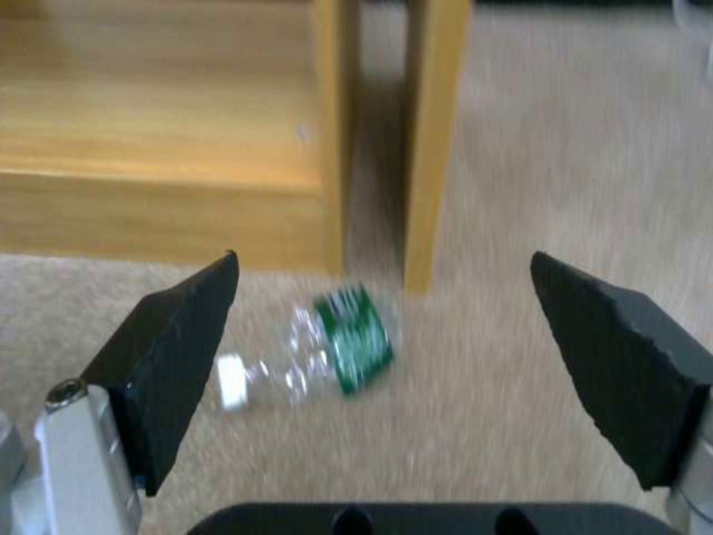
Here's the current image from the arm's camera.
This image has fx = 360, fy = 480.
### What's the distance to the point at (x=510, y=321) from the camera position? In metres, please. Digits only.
0.364

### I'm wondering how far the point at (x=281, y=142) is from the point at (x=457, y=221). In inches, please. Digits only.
8.5

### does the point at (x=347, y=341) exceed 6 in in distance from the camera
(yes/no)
yes

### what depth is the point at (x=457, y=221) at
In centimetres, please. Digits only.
43.5

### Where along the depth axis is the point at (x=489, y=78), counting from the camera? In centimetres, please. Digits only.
61.1

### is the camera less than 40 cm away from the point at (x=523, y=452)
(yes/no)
yes

